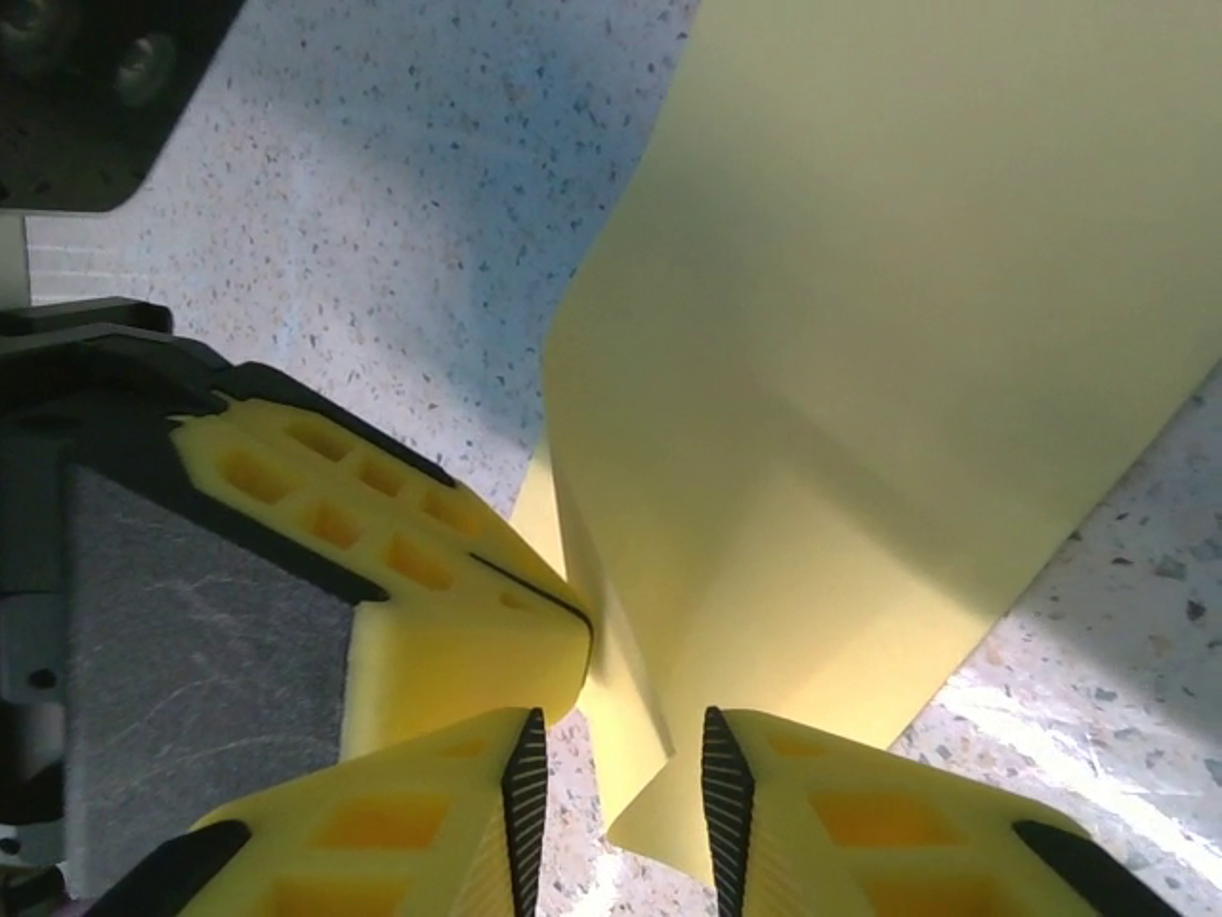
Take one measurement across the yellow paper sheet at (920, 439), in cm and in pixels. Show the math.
True size ≈ 10.9 cm
Opposite edges: (550, 439), (1148, 439)
Size in the image = 1148 - 550 = 598 px
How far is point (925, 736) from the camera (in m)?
0.120
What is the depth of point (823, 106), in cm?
11.5
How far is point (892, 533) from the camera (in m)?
0.118
